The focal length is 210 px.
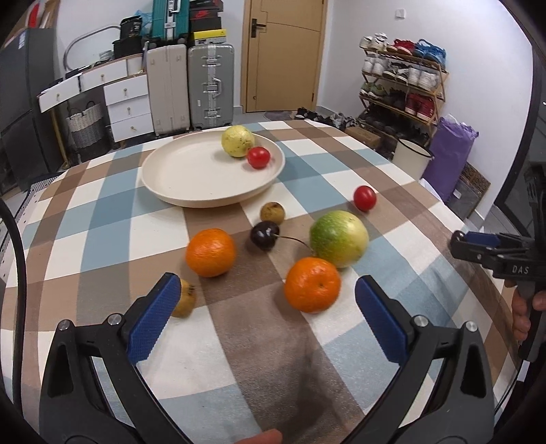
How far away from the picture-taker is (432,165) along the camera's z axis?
119.4 centimetres

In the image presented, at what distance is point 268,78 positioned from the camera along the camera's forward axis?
246.2cm

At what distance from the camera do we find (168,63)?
1.473 metres

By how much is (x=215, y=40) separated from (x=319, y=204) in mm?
2235

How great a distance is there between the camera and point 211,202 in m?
0.245

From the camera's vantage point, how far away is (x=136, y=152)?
402mm

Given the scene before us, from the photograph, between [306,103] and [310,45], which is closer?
[310,45]

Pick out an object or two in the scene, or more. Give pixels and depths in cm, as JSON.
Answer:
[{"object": "green-yellow fruit", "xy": [339, 238], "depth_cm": 18.6}, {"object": "plate", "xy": [191, 181], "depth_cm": 31.5}, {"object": "small brown fruit", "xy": [272, 212], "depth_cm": 23.9}, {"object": "yellow fruit", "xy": [238, 141], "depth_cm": 34.6}, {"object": "stemmed cherry", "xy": [264, 235], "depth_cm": 21.8}, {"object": "tomato", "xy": [258, 157], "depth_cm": 33.3}]

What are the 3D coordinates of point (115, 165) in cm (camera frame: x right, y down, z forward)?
(-33.0, -10.6, 36.0)

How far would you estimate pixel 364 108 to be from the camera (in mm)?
2181

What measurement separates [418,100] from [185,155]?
177.6cm

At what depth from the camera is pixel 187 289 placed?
0.524 feet

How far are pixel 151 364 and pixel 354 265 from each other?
0.764 feet

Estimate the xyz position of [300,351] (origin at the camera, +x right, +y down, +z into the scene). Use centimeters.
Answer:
(2.8, 11.8, 15.0)

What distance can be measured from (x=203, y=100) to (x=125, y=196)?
2000 millimetres

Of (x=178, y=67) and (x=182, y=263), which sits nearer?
(x=182, y=263)

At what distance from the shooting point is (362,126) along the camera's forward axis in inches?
73.59

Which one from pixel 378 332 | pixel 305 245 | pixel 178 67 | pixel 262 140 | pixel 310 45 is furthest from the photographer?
pixel 310 45
